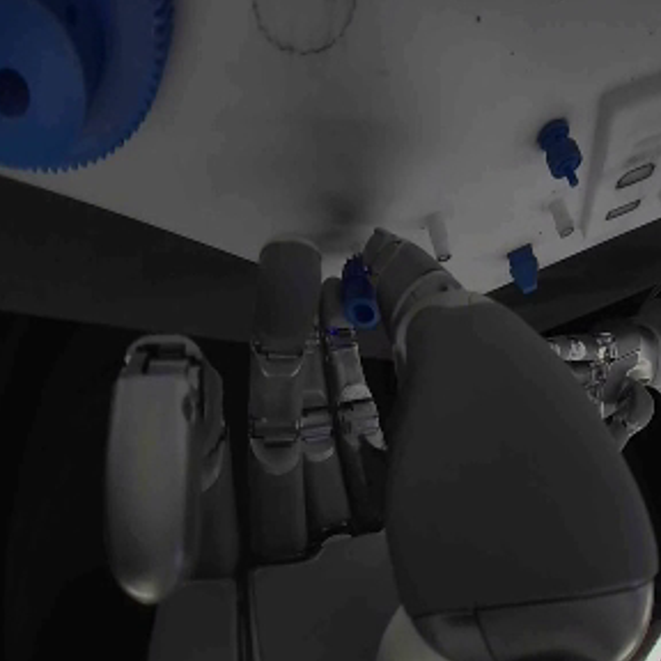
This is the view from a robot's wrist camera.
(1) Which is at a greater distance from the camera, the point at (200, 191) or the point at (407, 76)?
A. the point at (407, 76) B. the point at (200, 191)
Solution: B
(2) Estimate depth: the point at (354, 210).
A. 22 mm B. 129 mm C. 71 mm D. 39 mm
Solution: B
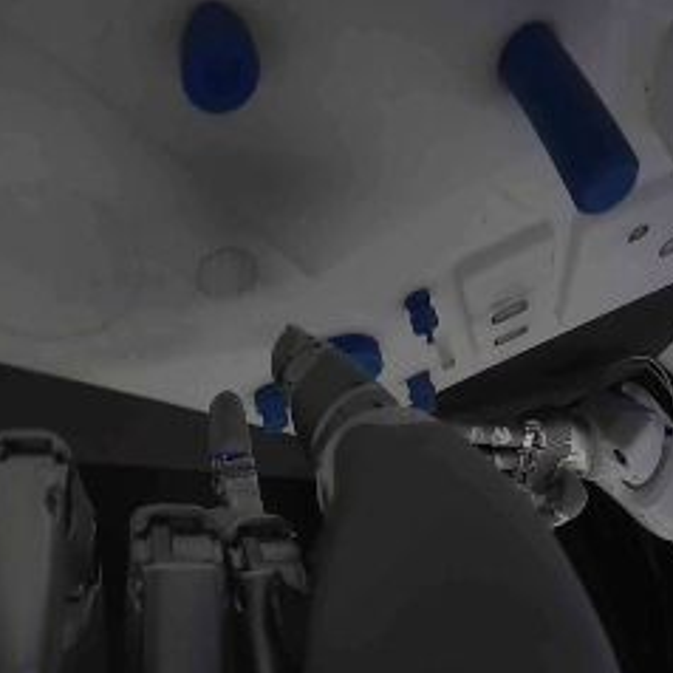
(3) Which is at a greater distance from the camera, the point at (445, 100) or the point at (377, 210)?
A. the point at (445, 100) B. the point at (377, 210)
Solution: B
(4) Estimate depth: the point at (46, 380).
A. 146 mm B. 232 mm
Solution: A
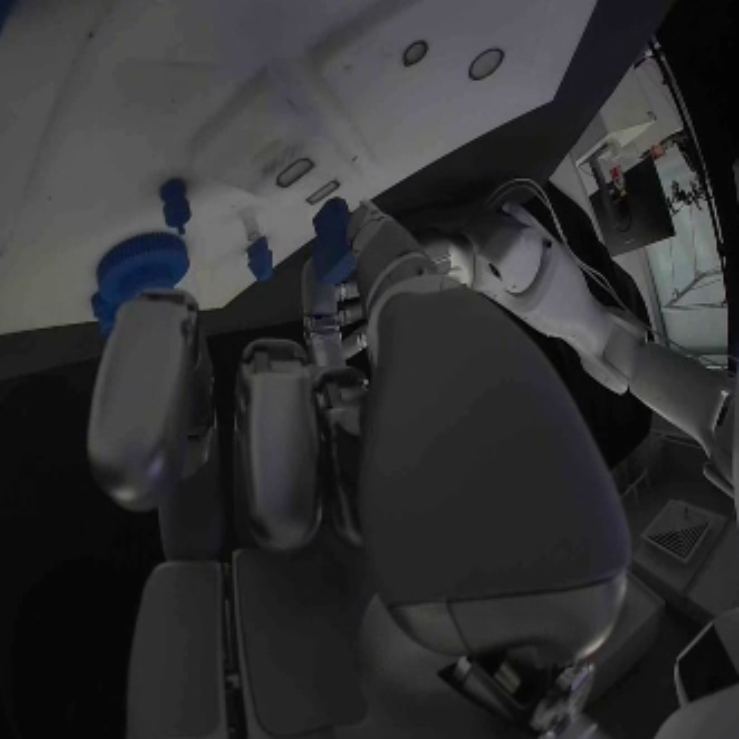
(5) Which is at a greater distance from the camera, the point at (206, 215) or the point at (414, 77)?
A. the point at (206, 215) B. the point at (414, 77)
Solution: A
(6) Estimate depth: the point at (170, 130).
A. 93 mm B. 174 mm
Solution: A
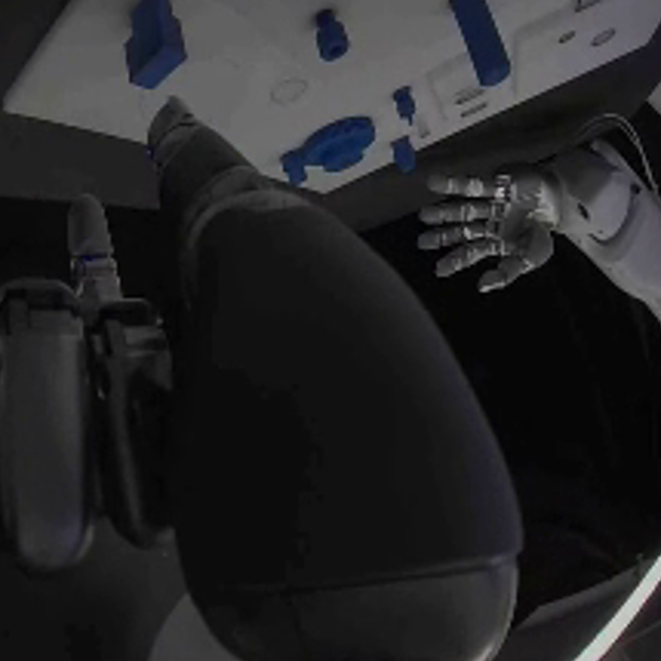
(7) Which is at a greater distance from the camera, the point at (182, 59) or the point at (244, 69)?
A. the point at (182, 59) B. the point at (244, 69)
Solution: B
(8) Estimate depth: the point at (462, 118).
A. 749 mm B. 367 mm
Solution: B
